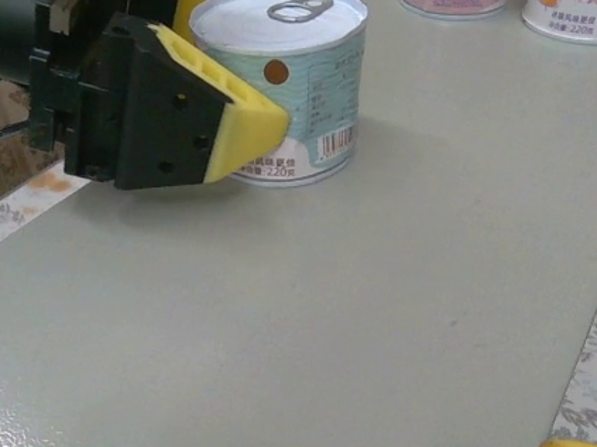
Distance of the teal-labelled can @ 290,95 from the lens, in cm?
22.1 centimetres
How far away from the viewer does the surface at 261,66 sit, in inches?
8.4 inches
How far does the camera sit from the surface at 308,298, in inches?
7.7 inches
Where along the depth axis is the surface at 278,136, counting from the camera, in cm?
22.5 centimetres
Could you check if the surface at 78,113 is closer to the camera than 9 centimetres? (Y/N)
N
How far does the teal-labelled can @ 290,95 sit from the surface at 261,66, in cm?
1.6 centimetres
